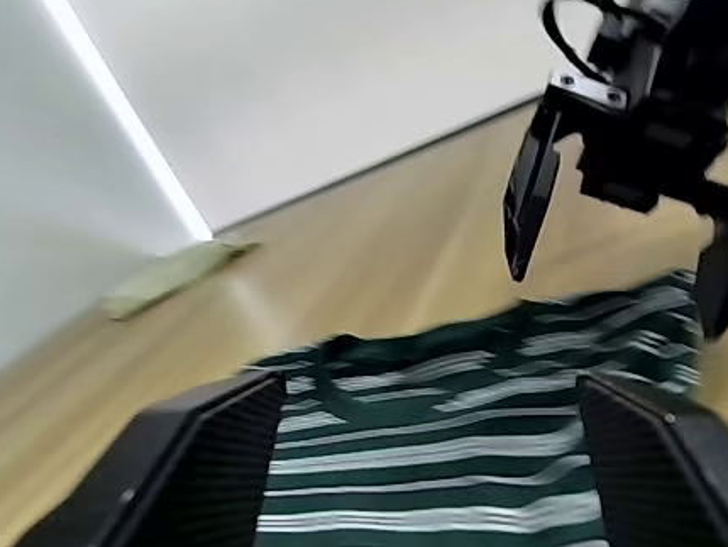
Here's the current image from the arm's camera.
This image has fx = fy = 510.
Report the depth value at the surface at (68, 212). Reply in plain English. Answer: Looking through the camera, the surface at (68, 212) is about 880 mm away.
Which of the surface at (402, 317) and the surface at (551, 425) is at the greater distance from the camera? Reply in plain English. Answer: Between the surface at (402, 317) and the surface at (551, 425), the one lying at greater depth is the surface at (402, 317).
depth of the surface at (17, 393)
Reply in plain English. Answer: The camera's distance to the surface at (17, 393) comes out to 668 mm.
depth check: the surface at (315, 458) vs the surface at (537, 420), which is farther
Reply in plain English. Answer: As for the surface at (315, 458) and the surface at (537, 420), the farther away is the surface at (315, 458).
